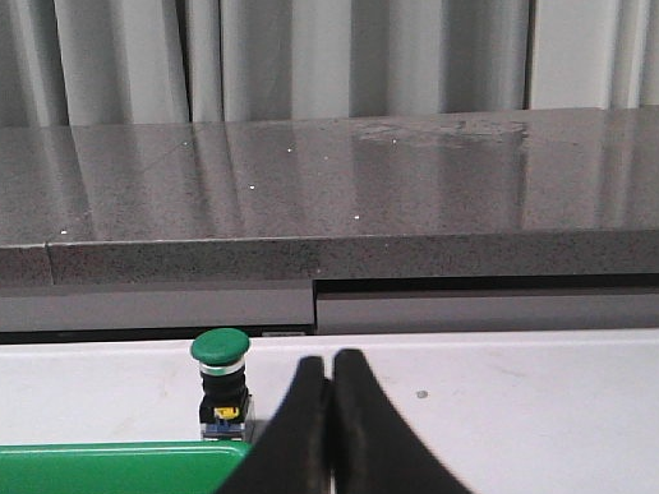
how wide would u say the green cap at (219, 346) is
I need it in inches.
1.5 inches
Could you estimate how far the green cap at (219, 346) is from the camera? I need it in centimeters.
40.6 centimeters
